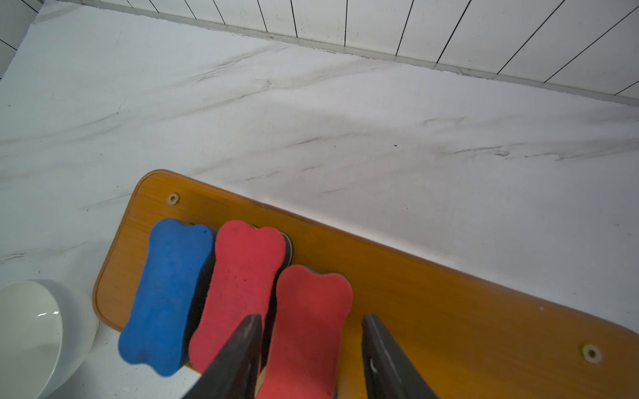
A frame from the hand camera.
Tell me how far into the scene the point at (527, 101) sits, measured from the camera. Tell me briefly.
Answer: About 0.29 m.
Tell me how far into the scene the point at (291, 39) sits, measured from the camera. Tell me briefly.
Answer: About 0.35 m.
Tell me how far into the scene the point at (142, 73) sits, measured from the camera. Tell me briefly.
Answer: About 0.36 m.
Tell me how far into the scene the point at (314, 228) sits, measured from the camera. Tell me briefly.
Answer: About 0.13 m.
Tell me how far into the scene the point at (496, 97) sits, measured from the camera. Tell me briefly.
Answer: About 0.29 m.
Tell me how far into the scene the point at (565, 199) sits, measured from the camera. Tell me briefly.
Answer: About 0.26 m.
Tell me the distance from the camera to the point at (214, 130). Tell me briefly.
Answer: Around 0.33 m.
